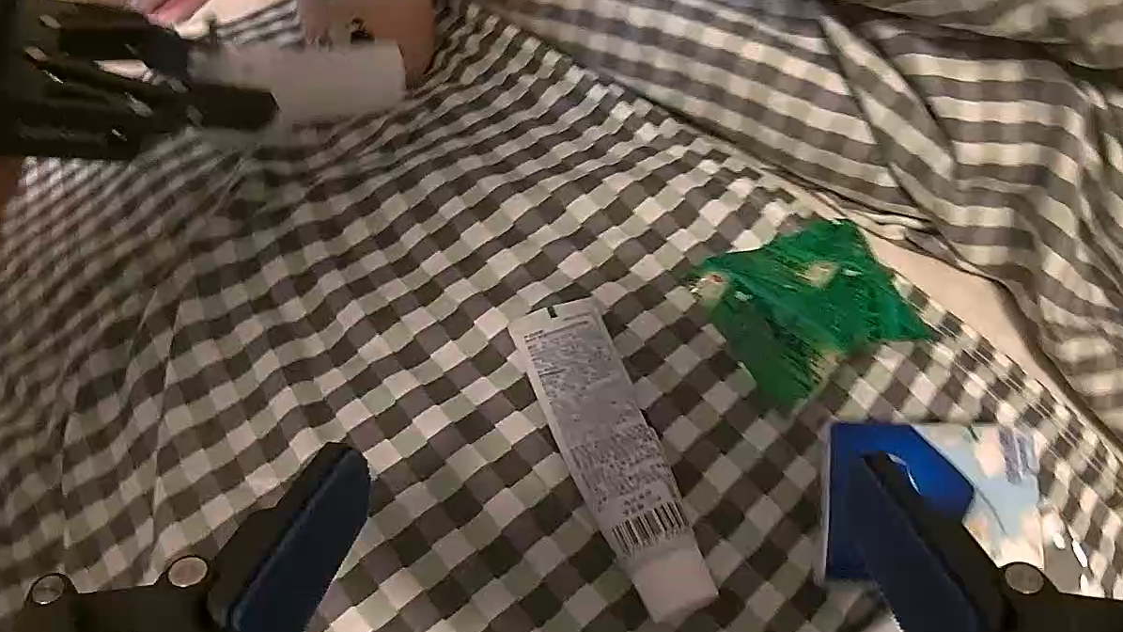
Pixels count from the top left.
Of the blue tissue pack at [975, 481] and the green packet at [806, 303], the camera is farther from the green packet.
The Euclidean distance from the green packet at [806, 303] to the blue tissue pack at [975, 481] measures 0.087 m.
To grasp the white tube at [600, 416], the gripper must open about 0.028 m.
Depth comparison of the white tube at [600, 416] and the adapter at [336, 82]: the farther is the adapter.
